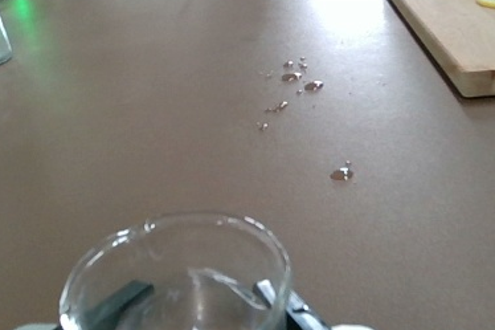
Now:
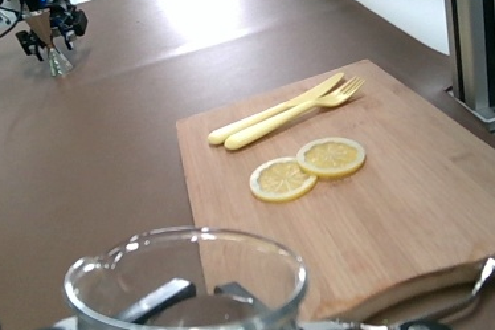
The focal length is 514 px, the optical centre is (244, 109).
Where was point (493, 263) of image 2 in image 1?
out of view
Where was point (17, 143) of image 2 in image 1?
out of view
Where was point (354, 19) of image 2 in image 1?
out of view
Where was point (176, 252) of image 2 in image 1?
moved
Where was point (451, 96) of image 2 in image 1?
out of view
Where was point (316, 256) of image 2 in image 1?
out of view
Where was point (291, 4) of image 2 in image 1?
out of view
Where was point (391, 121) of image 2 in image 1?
out of view
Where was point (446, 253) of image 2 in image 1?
out of view
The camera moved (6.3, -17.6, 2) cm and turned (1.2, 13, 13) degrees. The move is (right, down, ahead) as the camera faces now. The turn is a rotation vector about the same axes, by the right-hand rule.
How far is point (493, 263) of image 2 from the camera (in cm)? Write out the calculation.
In image 1: out of view, so can't triangulate
Depth ≈ 30.5 cm
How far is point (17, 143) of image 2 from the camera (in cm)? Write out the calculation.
In image 1: out of view, so can't triangulate
Depth ≈ 69.9 cm
